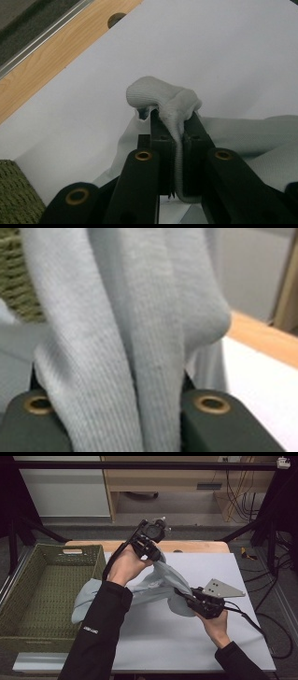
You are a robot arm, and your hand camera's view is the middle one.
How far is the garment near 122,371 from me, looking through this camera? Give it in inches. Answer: Somewhere near 3.0 inches.
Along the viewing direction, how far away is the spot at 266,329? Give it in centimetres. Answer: 54.7 centimetres or so.
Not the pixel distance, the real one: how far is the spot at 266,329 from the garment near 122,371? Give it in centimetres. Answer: 49.4 centimetres
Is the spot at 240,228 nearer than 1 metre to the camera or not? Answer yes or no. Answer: No.
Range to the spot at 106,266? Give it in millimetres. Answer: It's 81 millimetres away.
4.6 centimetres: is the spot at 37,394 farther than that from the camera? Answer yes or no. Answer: Yes.
